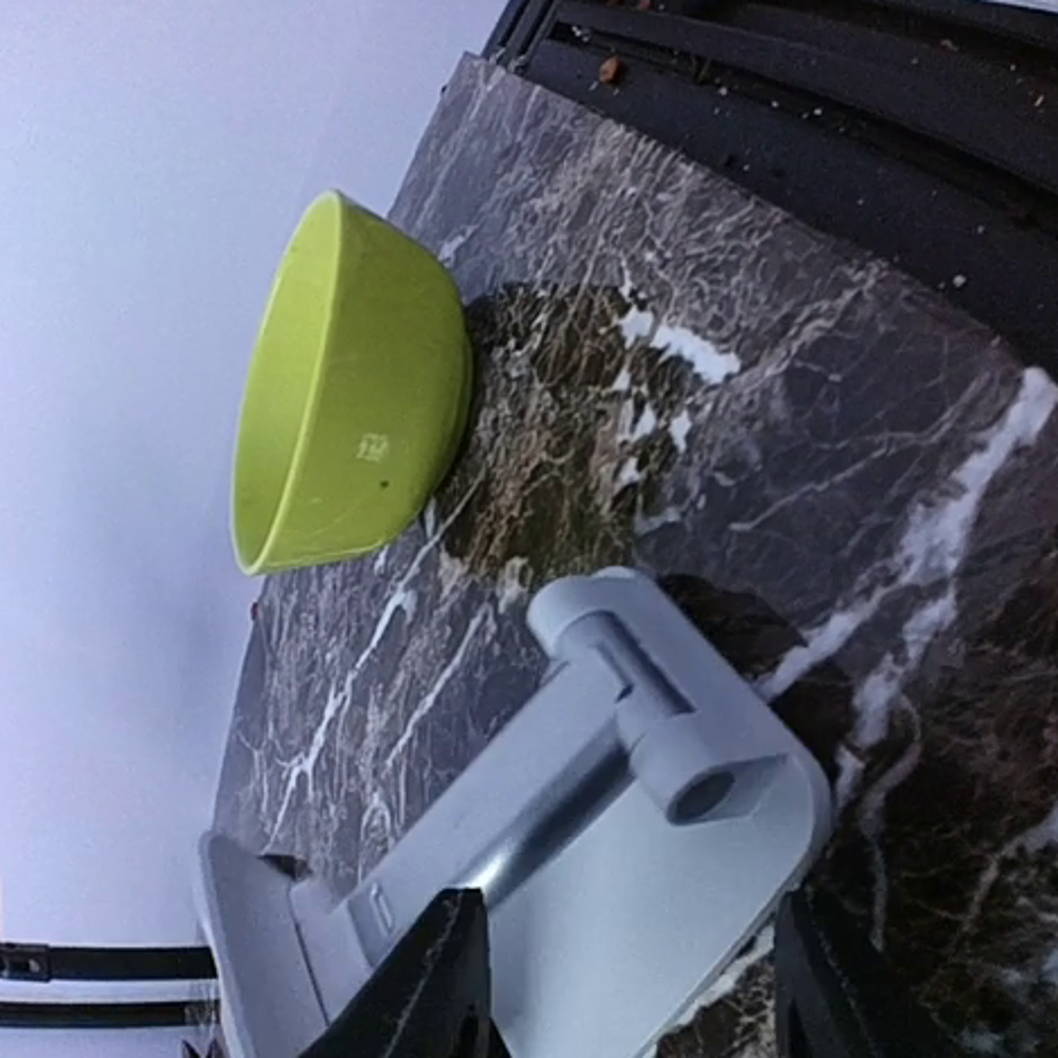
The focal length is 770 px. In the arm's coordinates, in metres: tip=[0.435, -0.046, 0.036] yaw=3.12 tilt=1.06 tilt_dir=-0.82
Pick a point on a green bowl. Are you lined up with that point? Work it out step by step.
Green bowl: at (362, 373)
Going straight down, the gripper lands at: (749, 897)
Gap right in the image ≈ -0.079 m
Gap up in the image ≈ 0.103 m
Image right, in the arm's axes = (cos(yaw), sin(yaw)) = (cos(3.12), sin(3.12)) = (-1.000, 0.022)
Image up, in the arm's axes = (-sin(yaw), cos(yaw)) = (-0.022, -1.000)
Move = gap right · image right + gap up · image up = -0.079 · (-1.000, 0.022) + 0.103 · (-0.022, -1.000) = (0.077, -0.105) m
New position = tip + move = (0.435, -0.046) + (0.077, -0.105) = (0.512, -0.151) m
Length of the move = √(0.077² + (-0.105)²) = 0.130 m
Lined up (within 0.02 m)? 0.130 ≥ 0.02, so no
